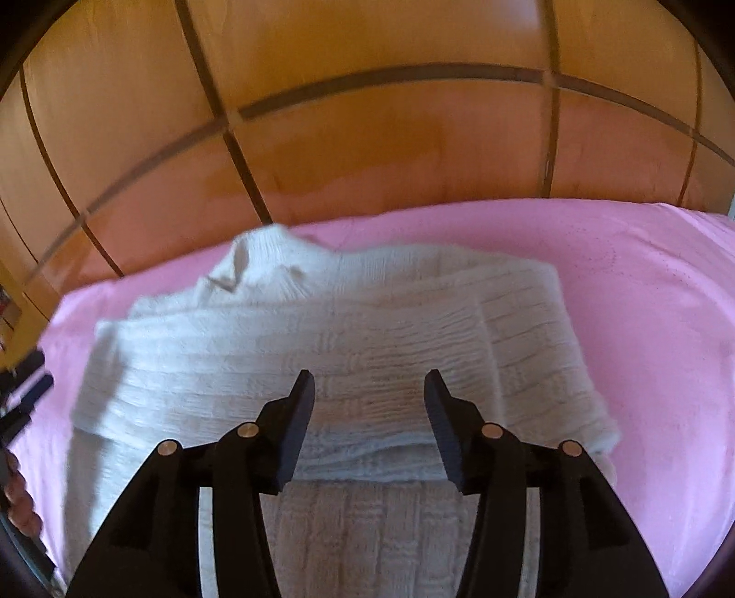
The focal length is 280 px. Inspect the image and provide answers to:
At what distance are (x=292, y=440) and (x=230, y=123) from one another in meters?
0.335

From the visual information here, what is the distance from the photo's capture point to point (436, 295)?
0.622ft

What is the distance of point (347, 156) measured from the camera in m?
0.299

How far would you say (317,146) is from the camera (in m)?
0.288

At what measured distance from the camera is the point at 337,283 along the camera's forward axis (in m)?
0.228

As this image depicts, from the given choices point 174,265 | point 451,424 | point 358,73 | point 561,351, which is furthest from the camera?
point 174,265

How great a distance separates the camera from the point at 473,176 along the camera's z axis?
0.315m

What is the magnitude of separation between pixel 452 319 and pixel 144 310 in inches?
13.06

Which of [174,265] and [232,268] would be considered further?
[174,265]

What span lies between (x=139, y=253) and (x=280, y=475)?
530mm

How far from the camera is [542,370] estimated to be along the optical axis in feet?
0.435

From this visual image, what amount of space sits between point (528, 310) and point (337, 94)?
0.899 ft

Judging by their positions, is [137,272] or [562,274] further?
[137,272]

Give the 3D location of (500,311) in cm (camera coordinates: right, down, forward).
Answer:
(8.4, 0.4, 16.6)

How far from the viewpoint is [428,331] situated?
17.1cm

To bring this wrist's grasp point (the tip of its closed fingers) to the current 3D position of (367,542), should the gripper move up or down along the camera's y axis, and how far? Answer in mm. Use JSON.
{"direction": "down", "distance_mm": 77}

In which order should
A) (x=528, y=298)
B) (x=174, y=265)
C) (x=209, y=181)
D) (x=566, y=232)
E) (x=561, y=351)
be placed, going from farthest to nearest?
1. (x=174, y=265)
2. (x=209, y=181)
3. (x=566, y=232)
4. (x=528, y=298)
5. (x=561, y=351)

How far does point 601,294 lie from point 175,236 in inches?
22.13

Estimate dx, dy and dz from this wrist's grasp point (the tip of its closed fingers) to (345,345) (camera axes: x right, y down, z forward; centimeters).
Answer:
(-1.6, -1.1, 4.9)

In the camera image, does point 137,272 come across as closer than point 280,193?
No

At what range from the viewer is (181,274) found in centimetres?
34.4

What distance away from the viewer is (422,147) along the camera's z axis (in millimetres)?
289

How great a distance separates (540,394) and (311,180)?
1.066 ft

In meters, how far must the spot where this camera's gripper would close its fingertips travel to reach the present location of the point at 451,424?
0.054

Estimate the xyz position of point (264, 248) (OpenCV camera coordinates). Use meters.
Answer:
(-0.105, -0.057, 0.270)

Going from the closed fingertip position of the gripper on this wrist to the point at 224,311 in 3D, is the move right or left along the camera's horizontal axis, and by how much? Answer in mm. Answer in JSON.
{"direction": "left", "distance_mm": 126}

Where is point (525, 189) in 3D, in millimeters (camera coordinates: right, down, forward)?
(213, -157, 321)
